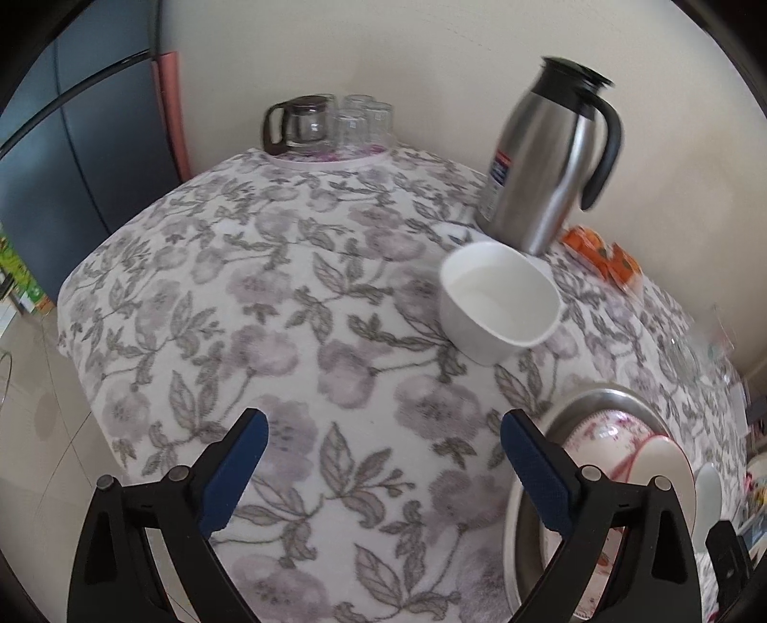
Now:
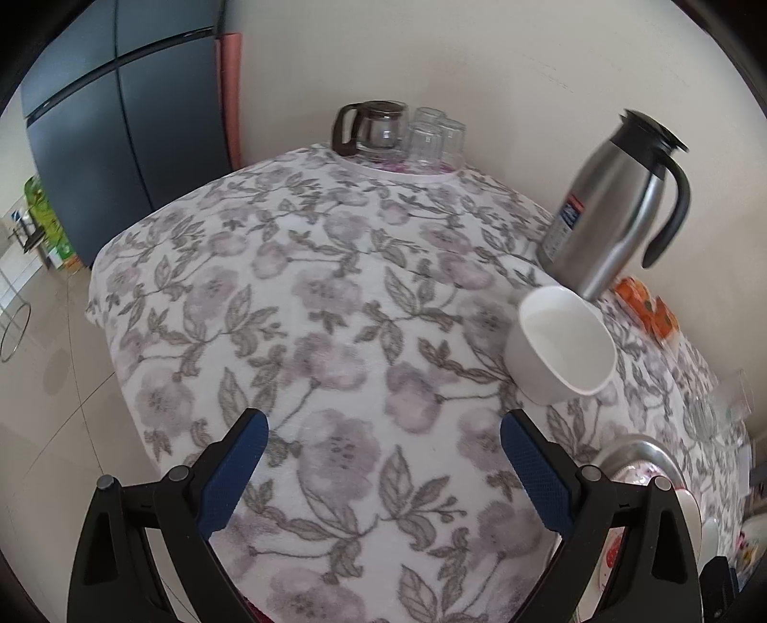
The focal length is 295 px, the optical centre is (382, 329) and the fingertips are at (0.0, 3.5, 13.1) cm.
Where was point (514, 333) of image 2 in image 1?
[443, 296]
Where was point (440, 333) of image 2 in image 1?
[370, 307]
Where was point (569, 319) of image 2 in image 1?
[504, 274]
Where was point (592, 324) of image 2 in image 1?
[530, 274]
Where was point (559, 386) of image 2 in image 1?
[496, 342]
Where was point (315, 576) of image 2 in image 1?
[272, 562]
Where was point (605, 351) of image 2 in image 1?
[547, 299]
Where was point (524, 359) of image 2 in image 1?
[456, 320]
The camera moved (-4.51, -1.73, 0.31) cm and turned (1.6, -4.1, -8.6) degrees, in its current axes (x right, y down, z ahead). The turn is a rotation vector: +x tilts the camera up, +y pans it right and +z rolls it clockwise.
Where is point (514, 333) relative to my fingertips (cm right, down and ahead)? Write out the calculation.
In image 1: (443, 296)
Lens distortion: too large to triangulate
Estimated depth ≈ 23.8 cm
Right of the camera ≈ 11.5 cm
Down from the camera ≈ 0.4 cm
Offset = (right, down, depth) - fingertips = (11.5, 0.4, 23.8) - (0.0, 3.5, 13.1) = (11.5, -3.1, 10.7) cm
Between the fingers? no
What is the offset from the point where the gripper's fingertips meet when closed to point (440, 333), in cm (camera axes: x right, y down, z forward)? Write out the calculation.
In image 1: (370, 307)
Lens distortion: small
Corrected for the turn = (370, 307) rotated by (-1.6, 4.1, 8.6) degrees = (394, 315)
Parallax in x = 394 - 440 = -46 px
Pixels from centre = 394 - 382 = 12 px
Depth = (focal length × move right - pixels from centre × move ahead) / parallax = (295 × (-4.51) - 12 × 0.31) / (-46) = (-1330.45 - 3.72) / (-46) = -1334.17 / (-46) = 29.0 cm
Right of the camera = (x - centre x) × depth / focal length = (440 - 382) × 29.0 / 295 = 5.7 cm
Down from the camera = (y - centre y) × depth / focal length = (333 - 329) × 29.0 / 295 = 0.4 cm
Offset = (right, down, depth) - fingertips = (5.7, 0.4, 29.0) - (0.0, 3.5, 13.1) = (5.7, -3.1, 15.9) cm
Between the fingers? no
